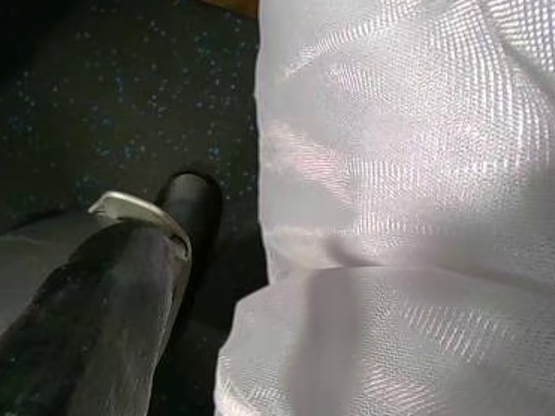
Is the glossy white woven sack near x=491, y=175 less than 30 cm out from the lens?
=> yep
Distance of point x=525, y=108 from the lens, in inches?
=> 4.3 in
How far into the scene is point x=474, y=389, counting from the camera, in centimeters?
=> 11.6 cm
